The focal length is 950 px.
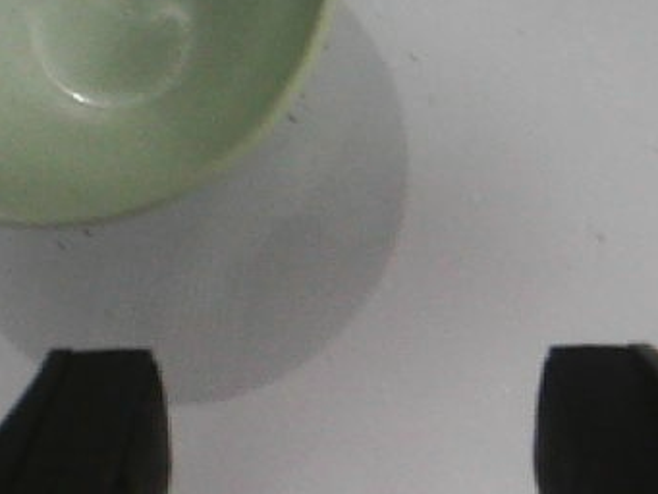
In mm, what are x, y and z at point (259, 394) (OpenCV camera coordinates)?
(-19, 41, 272)

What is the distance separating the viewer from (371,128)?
0.911 feet

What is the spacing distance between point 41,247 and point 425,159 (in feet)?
0.376

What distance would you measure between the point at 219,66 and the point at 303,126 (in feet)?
0.103

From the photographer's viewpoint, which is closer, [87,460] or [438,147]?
[87,460]

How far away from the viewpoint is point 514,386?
0.269 meters

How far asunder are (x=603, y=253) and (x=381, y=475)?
88mm

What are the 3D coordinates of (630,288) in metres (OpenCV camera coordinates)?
(0.085, 0.011, 0.271)

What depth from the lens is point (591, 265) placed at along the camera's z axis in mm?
272

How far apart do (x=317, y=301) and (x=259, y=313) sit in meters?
0.017

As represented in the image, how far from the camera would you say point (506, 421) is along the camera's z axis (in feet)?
0.882

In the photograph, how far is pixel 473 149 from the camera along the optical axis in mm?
276

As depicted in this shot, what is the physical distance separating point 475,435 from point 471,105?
0.094 m

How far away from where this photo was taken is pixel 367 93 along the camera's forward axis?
0.279 meters

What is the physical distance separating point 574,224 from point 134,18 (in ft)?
0.474

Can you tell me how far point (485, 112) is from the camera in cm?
27.7

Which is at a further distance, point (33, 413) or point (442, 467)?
point (442, 467)

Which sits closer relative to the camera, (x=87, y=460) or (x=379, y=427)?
(x=87, y=460)

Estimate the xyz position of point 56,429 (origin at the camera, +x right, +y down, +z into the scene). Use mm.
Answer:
(-26, 18, 95)

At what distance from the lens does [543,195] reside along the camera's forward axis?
0.274 meters

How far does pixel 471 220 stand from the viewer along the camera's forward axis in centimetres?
27.4
